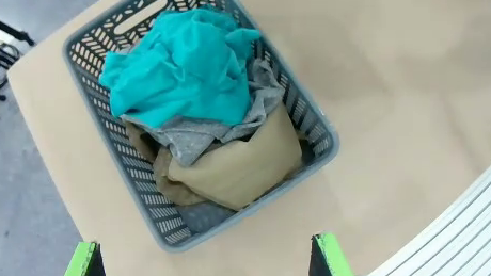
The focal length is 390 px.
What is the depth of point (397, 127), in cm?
48.9
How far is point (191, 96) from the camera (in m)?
0.365
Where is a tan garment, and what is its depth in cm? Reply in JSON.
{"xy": [235, 173], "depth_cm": 41.8}
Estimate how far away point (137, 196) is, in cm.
41.3
